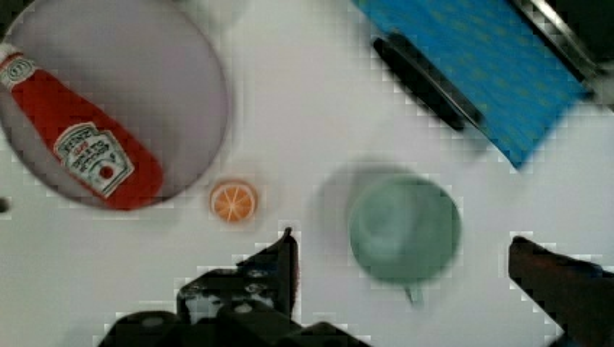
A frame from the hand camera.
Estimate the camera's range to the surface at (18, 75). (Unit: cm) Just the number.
40.4

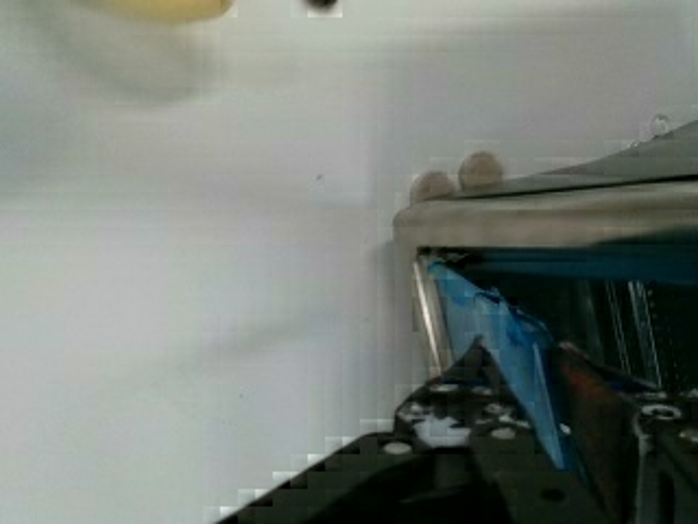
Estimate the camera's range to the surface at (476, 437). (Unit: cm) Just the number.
11.0

